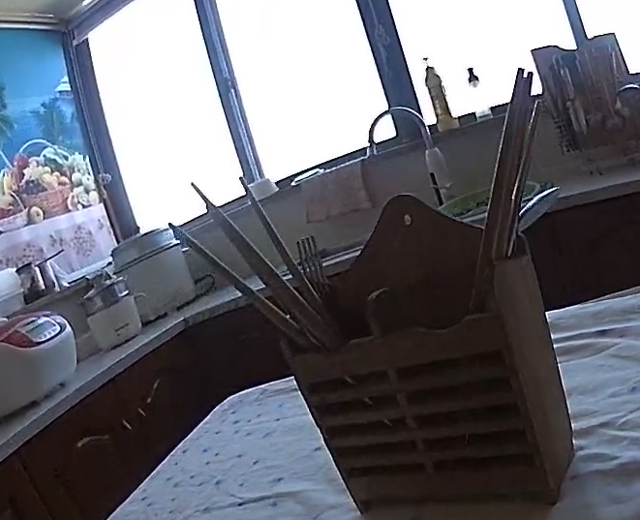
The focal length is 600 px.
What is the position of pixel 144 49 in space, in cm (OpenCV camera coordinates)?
(-82.5, -95.1, 248.5)

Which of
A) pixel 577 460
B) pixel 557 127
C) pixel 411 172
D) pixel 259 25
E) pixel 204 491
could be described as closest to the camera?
pixel 577 460

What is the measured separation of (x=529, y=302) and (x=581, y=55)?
1.510 meters

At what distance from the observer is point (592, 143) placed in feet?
5.132

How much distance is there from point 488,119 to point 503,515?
1.713m

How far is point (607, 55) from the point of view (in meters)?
1.543

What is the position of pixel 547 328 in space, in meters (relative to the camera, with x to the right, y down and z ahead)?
(0.131, 0.038, 0.326)

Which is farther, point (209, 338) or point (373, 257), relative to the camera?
point (209, 338)

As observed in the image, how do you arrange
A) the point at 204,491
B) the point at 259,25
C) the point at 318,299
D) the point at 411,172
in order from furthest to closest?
the point at 259,25
the point at 411,172
the point at 204,491
the point at 318,299

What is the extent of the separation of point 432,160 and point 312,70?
29.08 inches

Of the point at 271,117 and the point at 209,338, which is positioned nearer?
the point at 209,338

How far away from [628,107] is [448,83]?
0.653 meters

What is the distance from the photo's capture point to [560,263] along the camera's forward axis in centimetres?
131.8

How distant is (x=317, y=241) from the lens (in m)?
2.114

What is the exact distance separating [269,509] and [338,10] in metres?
2.085

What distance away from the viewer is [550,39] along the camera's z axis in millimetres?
1888

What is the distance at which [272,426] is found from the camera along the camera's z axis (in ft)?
2.015

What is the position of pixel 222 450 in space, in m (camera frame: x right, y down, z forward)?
(-0.110, 0.193, 0.608)

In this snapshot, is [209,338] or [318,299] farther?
[209,338]

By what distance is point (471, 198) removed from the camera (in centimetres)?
168.4

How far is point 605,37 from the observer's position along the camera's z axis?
160.2cm

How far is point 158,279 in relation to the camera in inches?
80.69

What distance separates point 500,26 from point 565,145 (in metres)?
0.620
